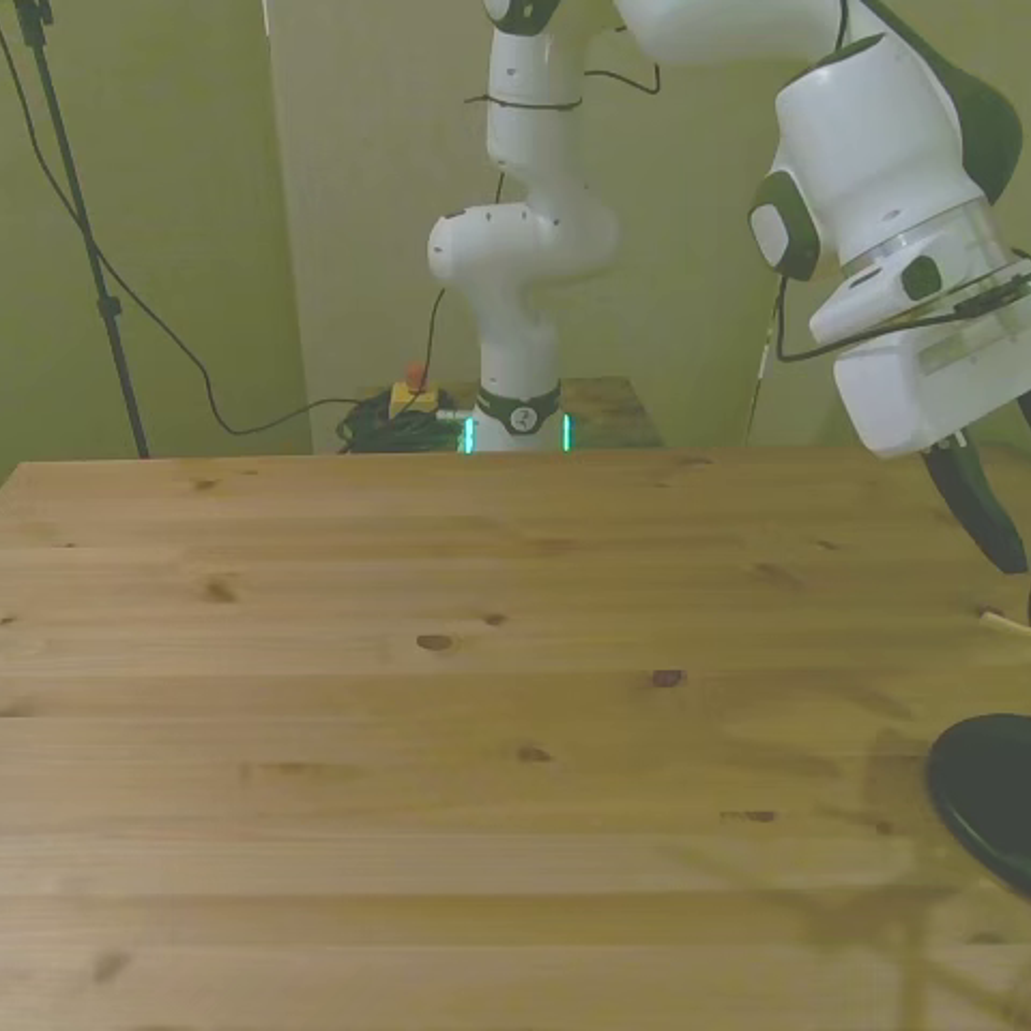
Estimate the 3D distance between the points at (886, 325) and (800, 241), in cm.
12.2
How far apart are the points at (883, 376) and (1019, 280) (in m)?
0.149
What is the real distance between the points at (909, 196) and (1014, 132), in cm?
14.8
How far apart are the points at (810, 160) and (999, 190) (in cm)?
16.5
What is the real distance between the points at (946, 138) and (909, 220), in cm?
5.4
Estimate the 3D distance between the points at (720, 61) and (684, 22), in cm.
5.2
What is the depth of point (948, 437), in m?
0.522
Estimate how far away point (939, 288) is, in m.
0.509
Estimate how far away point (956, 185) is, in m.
0.519
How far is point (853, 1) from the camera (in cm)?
65.0
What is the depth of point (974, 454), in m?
0.527
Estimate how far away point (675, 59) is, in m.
0.722
